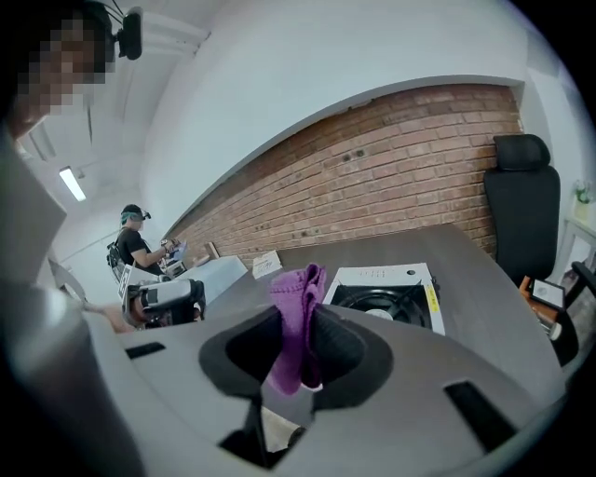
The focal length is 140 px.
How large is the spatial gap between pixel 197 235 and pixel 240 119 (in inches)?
65.64

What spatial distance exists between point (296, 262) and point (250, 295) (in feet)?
1.02

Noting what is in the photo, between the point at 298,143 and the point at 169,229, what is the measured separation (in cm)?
267.8

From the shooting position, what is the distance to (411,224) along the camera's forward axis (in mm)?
617

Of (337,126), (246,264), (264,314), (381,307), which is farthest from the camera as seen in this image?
(246,264)

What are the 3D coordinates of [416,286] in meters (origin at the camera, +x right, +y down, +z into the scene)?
(0.274, 0.116, 0.252)

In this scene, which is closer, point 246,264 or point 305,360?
point 305,360

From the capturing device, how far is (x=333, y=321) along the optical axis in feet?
0.24

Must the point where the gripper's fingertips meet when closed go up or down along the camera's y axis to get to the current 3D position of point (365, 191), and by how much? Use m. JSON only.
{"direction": "up", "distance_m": 0.284}

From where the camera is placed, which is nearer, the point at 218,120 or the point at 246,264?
the point at 218,120

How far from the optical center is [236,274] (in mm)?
1329

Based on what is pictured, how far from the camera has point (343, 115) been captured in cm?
56.5

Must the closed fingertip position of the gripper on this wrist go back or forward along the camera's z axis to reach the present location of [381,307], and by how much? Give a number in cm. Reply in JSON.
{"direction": "forward", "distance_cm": 14.4}

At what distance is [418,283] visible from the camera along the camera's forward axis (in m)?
0.26

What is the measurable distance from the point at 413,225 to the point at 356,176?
1.313 feet

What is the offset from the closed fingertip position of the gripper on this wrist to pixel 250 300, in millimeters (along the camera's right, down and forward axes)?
(-196, 239, 478)

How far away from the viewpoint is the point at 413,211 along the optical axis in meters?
0.59

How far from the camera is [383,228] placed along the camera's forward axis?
699 mm

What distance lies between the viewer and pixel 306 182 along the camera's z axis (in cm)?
79.9

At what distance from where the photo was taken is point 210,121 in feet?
2.49

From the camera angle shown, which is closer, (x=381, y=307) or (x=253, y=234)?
(x=381, y=307)

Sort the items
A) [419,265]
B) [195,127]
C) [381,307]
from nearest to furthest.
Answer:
[381,307], [419,265], [195,127]

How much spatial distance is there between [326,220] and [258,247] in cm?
67.0

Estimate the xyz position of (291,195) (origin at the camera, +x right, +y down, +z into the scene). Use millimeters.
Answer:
(-27, -259, 877)

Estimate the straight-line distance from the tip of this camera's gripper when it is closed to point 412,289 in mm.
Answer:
311

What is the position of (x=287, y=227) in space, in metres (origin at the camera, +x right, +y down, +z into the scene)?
(-0.063, -0.056, 0.993)

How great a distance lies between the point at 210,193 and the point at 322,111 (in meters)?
1.23
